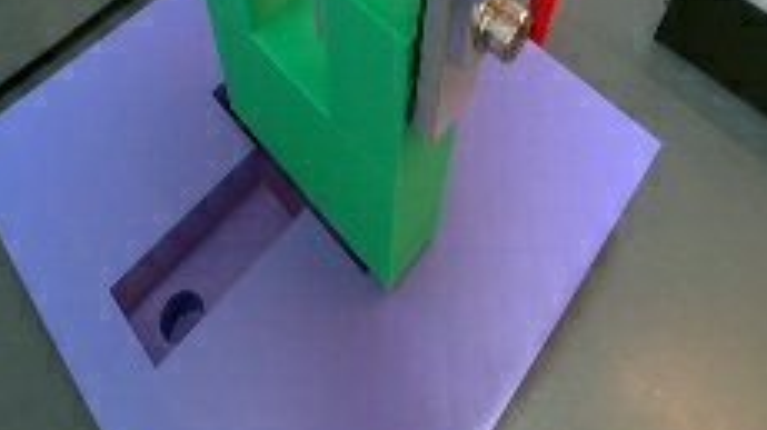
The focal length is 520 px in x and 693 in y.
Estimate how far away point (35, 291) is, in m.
0.204
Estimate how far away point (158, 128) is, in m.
0.240
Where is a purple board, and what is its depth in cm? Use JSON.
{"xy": [315, 428], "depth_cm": 18.2}
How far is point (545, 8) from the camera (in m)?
0.320
